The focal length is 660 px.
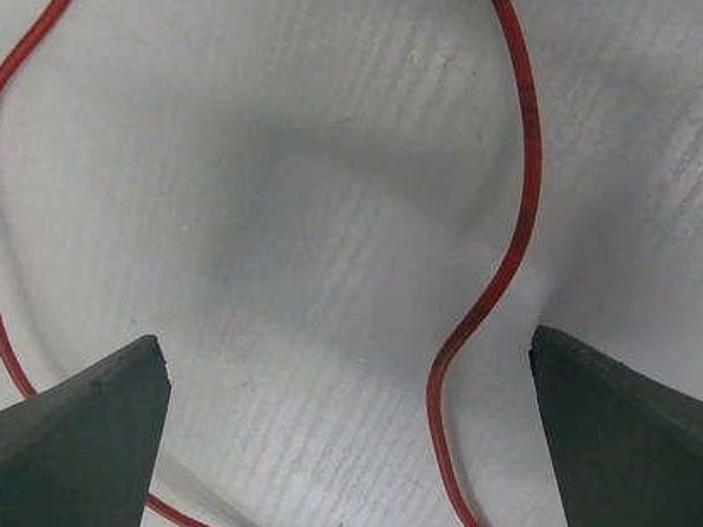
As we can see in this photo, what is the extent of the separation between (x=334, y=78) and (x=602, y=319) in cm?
8.7

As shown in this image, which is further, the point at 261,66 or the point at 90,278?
the point at 90,278

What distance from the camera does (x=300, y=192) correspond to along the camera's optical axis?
0.533 feet

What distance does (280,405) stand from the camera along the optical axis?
0.602 feet

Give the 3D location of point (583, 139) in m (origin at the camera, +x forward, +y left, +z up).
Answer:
(0.148, -0.052, 0.028)

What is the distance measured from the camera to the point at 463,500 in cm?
18.2

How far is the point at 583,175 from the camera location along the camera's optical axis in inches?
5.93

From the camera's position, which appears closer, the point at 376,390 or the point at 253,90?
the point at 253,90

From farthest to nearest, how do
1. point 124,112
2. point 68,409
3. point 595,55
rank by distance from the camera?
point 124,112, point 595,55, point 68,409

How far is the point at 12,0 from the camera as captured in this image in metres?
0.158

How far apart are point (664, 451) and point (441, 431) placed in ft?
0.297

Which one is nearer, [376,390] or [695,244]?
[695,244]

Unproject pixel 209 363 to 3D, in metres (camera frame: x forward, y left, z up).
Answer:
(0.183, 0.040, -0.028)

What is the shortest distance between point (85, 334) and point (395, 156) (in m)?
0.102

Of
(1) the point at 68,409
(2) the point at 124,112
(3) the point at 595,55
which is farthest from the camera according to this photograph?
(2) the point at 124,112

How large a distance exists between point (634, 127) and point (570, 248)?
1.20 inches

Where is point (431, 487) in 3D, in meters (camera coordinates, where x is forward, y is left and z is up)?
(0.185, -0.022, -0.063)

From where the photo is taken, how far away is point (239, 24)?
15.2cm

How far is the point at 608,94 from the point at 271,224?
0.277ft

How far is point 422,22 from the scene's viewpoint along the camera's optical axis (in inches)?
5.72

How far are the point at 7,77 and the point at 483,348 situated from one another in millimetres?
137

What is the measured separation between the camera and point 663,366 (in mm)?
162

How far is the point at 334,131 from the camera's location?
0.156 meters
